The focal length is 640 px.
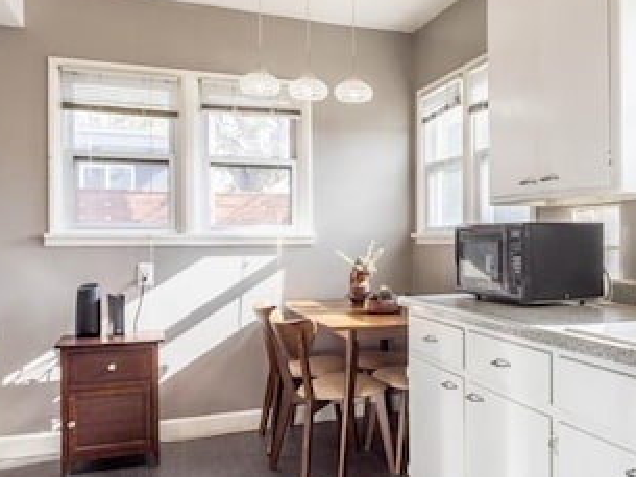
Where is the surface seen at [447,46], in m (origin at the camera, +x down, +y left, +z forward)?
(-1.19, -0.81, 3.94)

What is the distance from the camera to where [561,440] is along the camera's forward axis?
1660 mm

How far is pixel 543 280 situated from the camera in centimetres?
226

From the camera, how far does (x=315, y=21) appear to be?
14.2 ft

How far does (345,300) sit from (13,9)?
2.37 metres

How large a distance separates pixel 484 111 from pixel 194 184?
1818 millimetres

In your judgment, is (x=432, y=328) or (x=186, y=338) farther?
(x=186, y=338)

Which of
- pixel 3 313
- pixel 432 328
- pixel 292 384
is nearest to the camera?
pixel 432 328

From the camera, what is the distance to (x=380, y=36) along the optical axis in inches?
174

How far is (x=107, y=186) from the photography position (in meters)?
4.11

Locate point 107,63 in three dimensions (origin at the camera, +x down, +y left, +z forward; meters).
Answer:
(-1.01, 1.17, 4.05)

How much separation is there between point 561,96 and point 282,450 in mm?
2469

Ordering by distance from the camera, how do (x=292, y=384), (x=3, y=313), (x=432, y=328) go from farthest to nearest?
(x=3, y=313), (x=292, y=384), (x=432, y=328)

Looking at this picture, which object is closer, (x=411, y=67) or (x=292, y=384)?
(x=292, y=384)

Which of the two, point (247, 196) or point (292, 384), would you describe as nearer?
point (292, 384)

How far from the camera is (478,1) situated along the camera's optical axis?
3519mm

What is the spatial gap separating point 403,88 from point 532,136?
2054 millimetres

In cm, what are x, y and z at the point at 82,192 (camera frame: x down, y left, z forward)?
(-26, 132, 408)

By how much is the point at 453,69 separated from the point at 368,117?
0.77 m

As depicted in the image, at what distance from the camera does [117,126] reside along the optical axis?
412 cm

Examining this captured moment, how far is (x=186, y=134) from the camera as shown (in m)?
4.16

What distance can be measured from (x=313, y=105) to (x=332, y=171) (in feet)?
1.48

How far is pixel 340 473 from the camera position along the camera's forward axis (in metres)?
2.97
